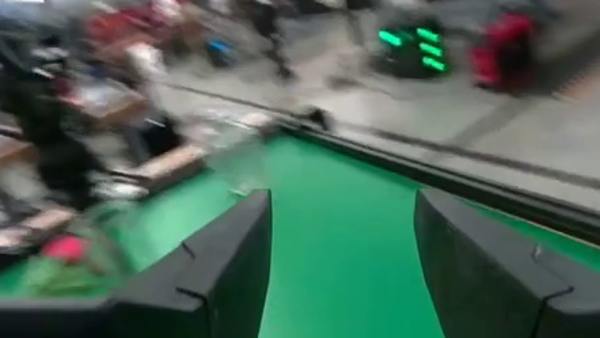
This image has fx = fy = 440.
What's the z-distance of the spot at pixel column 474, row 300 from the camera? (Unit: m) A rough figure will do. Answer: Roughly 0.08 metres.
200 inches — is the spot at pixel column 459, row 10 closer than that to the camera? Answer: Yes.
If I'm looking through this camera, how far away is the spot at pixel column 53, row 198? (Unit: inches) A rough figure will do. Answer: Depth: 28 inches.
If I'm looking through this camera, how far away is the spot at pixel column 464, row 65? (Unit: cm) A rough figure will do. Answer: Approximately 344 centimetres.
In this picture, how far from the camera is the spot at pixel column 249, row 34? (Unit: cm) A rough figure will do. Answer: Depth: 461 centimetres.
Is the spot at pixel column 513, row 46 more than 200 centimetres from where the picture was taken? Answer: Yes.
